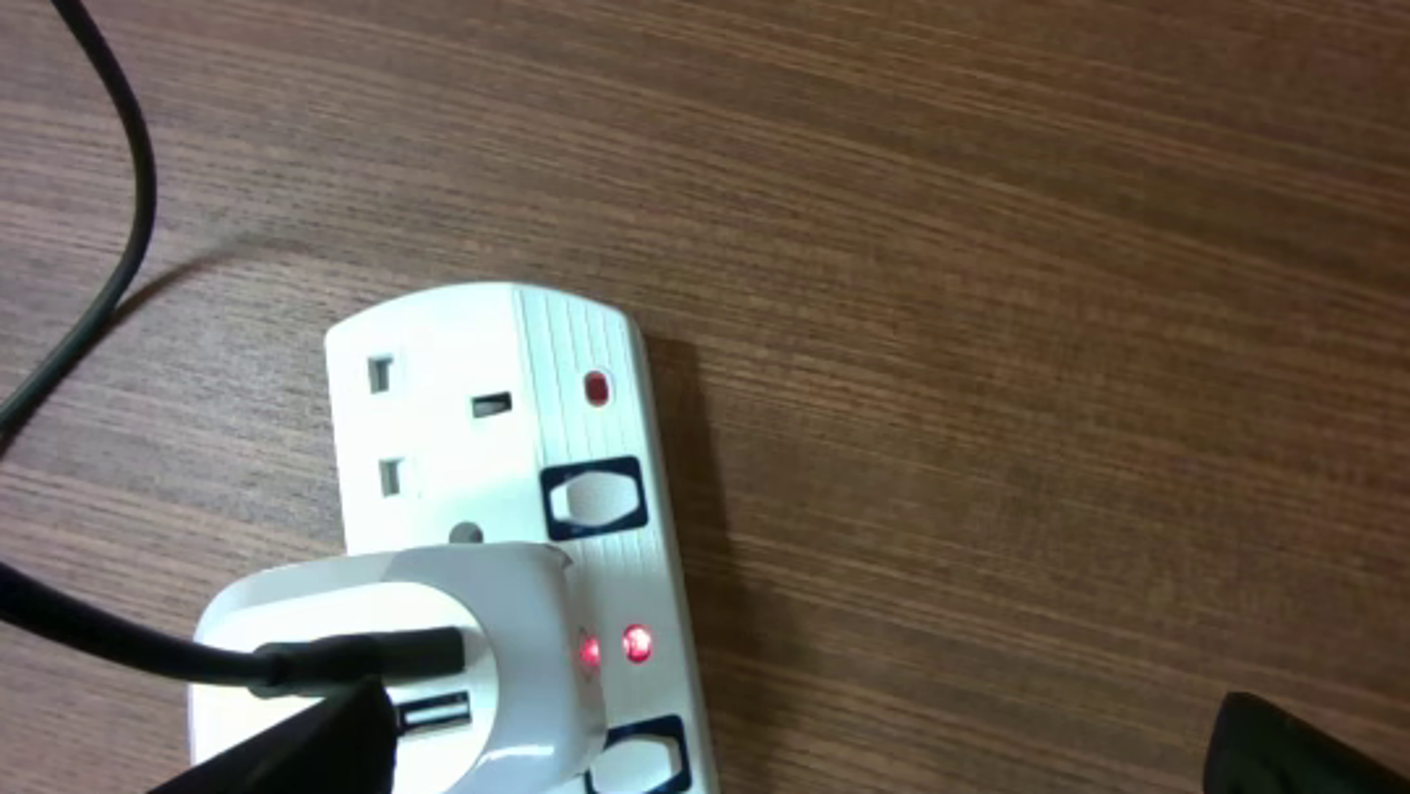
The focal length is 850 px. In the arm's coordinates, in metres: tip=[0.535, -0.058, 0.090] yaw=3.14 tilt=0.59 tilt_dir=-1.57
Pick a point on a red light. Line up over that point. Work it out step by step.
Red light: pixel (638, 638)
Where the gripper would land: (804, 649)
Error right in the picture ≈ -0.034 m
Error up in the picture ≈ 0.003 m
Picture right, in the arm's axes = (cos(yaw), sin(yaw)) = (cos(3.14), sin(3.14)) = (-1.000, 0.002)
Picture up, in the arm's axes = (-sin(yaw), cos(yaw)) = (-0.002, -1.000)
Move = error right × picture right + error up × picture up = -0.034 × (-1.000, 0.002) + 0.003 × (-0.002, -1.000) = (0.034, -0.003) m
Target = tip + move = (0.535, -0.058) + (0.034, -0.003) = (0.569, -0.061) m
Length of the move = √(0.034² + (-0.003)²) = 0.034 m
Lined up before moving (within 0.02 m)? 0.034 ≥ 0.02, so no
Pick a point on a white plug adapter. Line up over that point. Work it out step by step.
White plug adapter: pixel (505, 722)
Where the gripper would land: (804, 649)
Error right in the picture ≈ -0.048 m
Error up in the picture ≈ -0.007 m
Picture right, in the arm's axes = (cos(yaw), sin(yaw)) = (cos(3.14), sin(3.14)) = (-1.000, 0.002)
Picture up, in the arm's axes = (-sin(yaw), cos(yaw)) = (-0.002, -1.000)
Move = error right × picture right + error up × picture up = -0.048 × (-1.000, 0.002) + (-0.007) × (-0.002, -1.000) = (0.048, 0.007) m
Target = tip + move = (0.535, -0.058) + (0.048, 0.007) = (0.583, -0.051) m
Length of the move = √(0.048² + 0.007²) = 0.049 m
Lined up before moving (within 0.02 m)? 0.049 ≥ 0.02, so no
